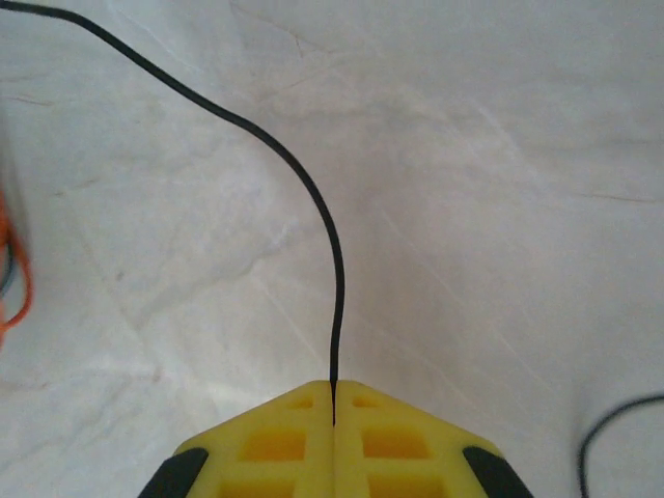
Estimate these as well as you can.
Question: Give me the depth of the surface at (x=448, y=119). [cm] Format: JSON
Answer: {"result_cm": 9.9}

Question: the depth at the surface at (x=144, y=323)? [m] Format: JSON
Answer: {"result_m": 0.115}

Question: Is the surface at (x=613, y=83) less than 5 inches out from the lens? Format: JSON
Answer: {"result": true}

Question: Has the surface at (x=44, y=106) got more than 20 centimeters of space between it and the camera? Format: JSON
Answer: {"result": false}

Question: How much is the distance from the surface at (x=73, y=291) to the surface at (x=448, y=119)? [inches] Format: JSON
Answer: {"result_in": 4.4}

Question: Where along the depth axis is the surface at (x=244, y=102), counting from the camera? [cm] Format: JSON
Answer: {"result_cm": 10.2}

